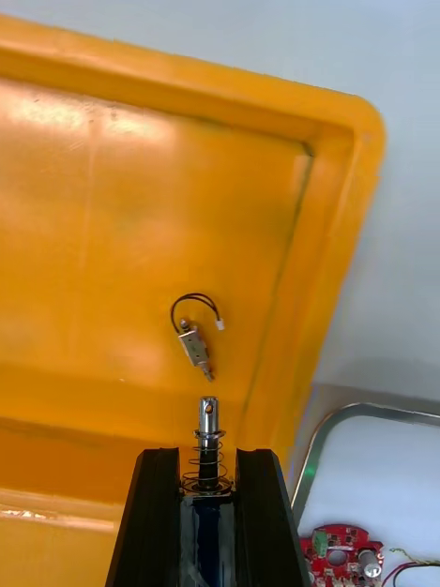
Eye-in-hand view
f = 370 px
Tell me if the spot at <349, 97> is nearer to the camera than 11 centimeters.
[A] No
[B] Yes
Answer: [A] No
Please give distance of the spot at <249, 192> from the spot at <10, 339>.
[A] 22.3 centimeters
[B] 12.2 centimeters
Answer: [A] 22.3 centimeters
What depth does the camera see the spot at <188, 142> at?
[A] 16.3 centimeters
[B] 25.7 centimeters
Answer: [B] 25.7 centimeters
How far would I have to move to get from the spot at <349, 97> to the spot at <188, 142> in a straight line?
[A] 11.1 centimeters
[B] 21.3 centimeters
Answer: [A] 11.1 centimeters
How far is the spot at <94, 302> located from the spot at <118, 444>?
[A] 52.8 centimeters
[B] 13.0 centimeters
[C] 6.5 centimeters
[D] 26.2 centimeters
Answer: [B] 13.0 centimeters
